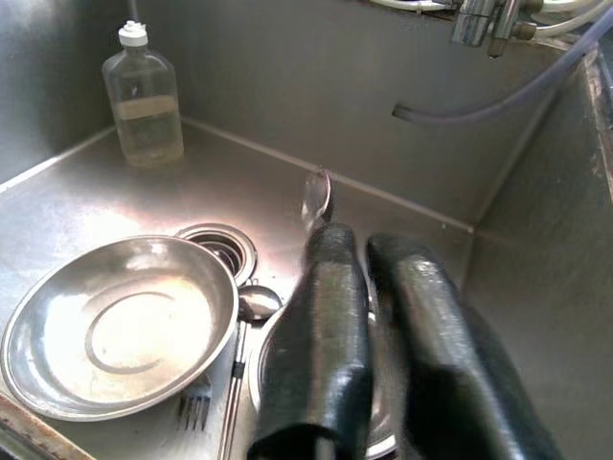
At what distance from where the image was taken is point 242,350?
14.18 inches

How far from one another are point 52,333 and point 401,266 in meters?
0.367

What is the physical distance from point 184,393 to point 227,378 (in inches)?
1.48

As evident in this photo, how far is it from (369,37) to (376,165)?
6.07 inches

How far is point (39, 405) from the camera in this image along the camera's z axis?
0.280 m

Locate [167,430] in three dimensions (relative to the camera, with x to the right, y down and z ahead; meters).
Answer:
(-0.116, 0.160, 0.306)

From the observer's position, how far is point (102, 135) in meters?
0.543

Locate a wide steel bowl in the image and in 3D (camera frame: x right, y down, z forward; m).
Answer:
[116, 327], at (-0.182, 0.090, 0.357)

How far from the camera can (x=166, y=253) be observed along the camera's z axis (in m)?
0.392

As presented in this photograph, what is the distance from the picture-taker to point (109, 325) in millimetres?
358

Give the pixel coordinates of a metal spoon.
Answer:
[316,196]

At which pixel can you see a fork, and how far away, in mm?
(196,407), 319 mm

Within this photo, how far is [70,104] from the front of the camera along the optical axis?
0.482 metres

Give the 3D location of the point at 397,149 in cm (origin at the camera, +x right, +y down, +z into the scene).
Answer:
(10.6, -9.9, 47.0)

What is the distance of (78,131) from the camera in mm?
508

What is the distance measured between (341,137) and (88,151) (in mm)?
346

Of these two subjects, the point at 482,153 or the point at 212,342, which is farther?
the point at 482,153

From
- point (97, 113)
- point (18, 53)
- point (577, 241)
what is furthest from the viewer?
point (97, 113)

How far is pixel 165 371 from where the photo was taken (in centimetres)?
33.5

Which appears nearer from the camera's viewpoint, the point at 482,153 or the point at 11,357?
the point at 11,357
